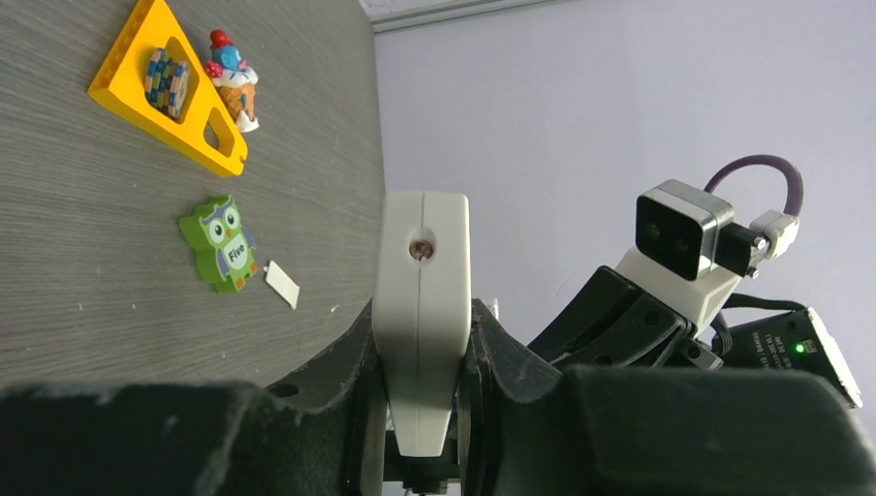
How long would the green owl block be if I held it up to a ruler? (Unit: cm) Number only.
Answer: 7.2
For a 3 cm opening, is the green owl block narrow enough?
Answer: nope
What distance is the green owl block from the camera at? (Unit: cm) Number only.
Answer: 33.7
